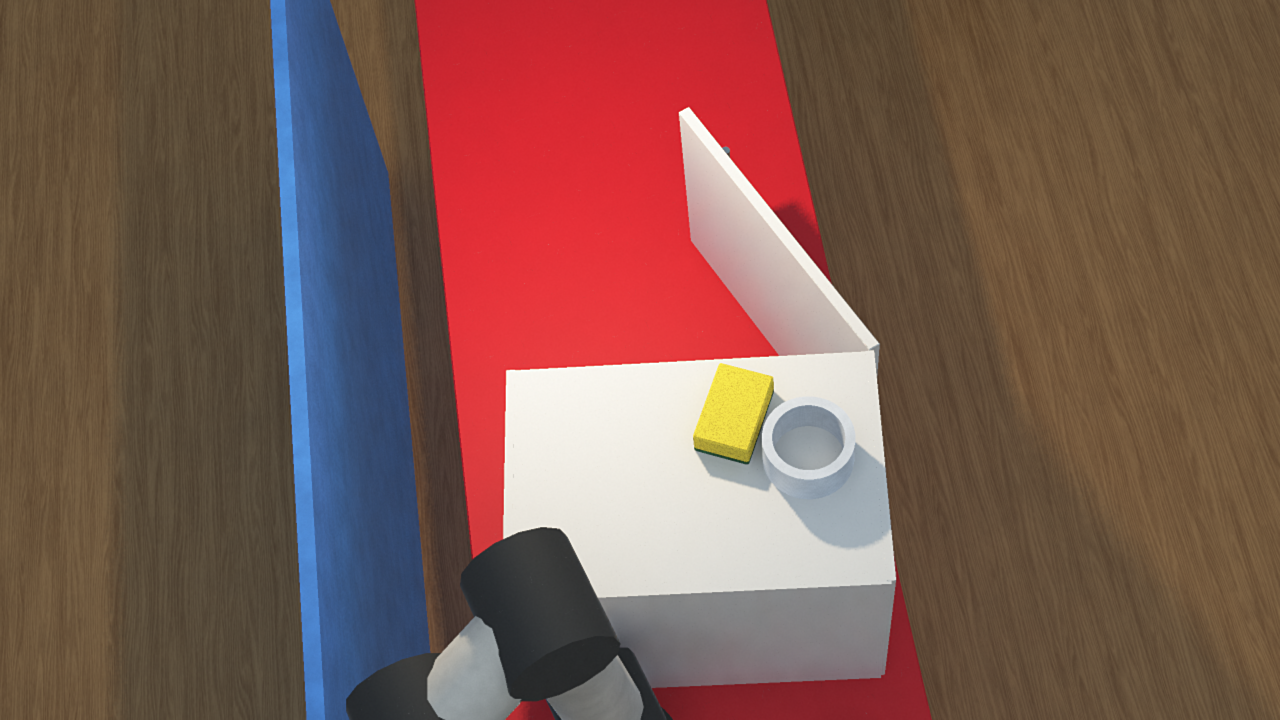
Looking through the camera, the sponge at <733, 413> is about 1.9 m away.
Looking through the camera, the spot at <886, 355> is about 3.1 m away.
Looking through the camera, the spot at <720, 348> is about 2.3 m away.
Looking through the camera, the spot at <917, 608> is about 2.9 m away.
Looking through the camera, the spot at <813, 172> is about 3.3 m away.
